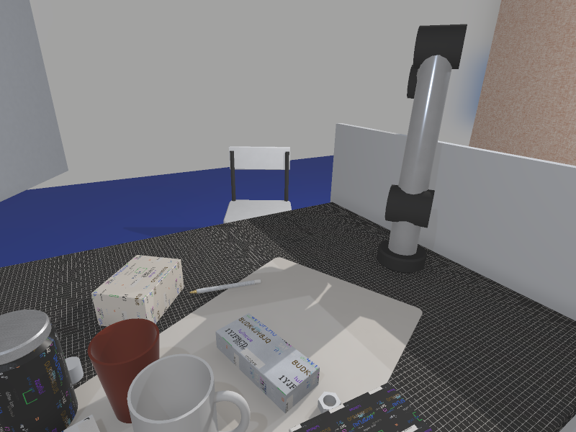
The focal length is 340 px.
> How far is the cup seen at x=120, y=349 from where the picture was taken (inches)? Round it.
Around 17 in.
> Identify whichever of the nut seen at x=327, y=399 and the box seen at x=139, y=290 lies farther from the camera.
The box.
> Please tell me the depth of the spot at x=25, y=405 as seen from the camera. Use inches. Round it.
Around 14 in.
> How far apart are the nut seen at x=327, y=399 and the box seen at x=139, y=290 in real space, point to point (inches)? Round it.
Around 14 in.
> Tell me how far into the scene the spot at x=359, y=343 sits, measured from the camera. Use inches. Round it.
Around 22 in.
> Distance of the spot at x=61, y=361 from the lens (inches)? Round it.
Around 15 in.
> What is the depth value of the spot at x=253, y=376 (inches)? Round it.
Around 18 in.
